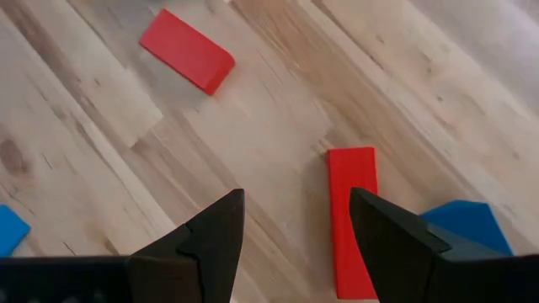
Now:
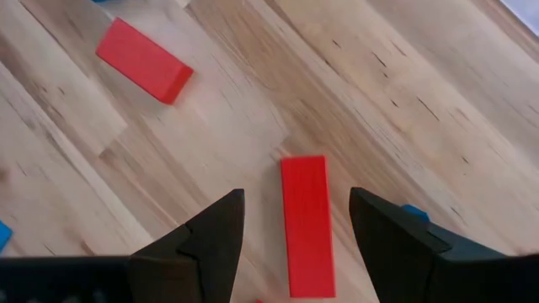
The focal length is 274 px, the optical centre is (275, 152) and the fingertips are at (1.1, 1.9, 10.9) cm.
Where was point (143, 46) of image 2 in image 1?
[188, 36]
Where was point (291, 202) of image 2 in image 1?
[340, 194]
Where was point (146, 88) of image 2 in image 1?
[189, 78]
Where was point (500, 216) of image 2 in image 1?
out of view
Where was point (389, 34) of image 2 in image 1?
[432, 31]
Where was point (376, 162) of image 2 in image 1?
[423, 156]
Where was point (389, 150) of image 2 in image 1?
[436, 144]
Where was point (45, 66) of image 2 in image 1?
[81, 57]
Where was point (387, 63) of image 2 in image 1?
[432, 59]
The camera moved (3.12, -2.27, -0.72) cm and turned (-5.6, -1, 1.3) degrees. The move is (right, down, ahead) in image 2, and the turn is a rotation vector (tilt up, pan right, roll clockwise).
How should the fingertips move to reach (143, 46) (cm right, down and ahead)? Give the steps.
Match in image 1: (188, 36)
Lens distortion: small
Without the rotation = (188, 36) rotated by (5.6, 1, -1.3) degrees = (186, 6)
Shift in x = 186 - 143 = 43 px
Pixels from centre = 186 - 275 = -89 px
Depth = (focal length * move right - pixels from centre * move ahead) / shift = (274 * 3.12 - (-89) * (-0.72)) / 43 = (854.88 - 64.08) / 43 = 790.8 / 43 = 18.4 cm
Right of the camera ~ -9.0 cm
Down from the camera ~ -7.2 cm
Offset = (right, down, depth) - fingertips = (-9.0, -7.2, 18.4) - (1.1, 1.9, 10.9) = (-10.1, -9.1, 7.5) cm
Between the fingers? no
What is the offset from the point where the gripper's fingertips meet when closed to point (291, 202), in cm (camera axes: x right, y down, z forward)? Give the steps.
Match in image 1: (340, 194)
Lens distortion: small
Without the rotation = (340, 194) rotated by (5.6, 1, -1.3) degrees = (345, 166)
Shift in x = 345 - 291 = 54 px
Pixels from centre = 345 - 275 = 70 px
Depth = (focal length * move right - pixels from centre * move ahead) / shift = (274 * 3.12 - 70 * (-0.72)) / 54 = (854.88 - (-50.4)) / 54 = 905.28 / 54 = 16.8 cm
Right of the camera = (x - centre x) * depth / focal length = (291 - 275) * 16.8 / 274 = 1.0 cm
Down from the camera = (y - centre y) * depth / focal length = (202 - 152) * 16.8 / 274 = 3.1 cm
Offset = (right, down, depth) - fingertips = (1.0, 3.1, 16.8) - (1.1, 1.9, 10.9) = (-0.1, 1.2, 5.9) cm
Between the fingers? no
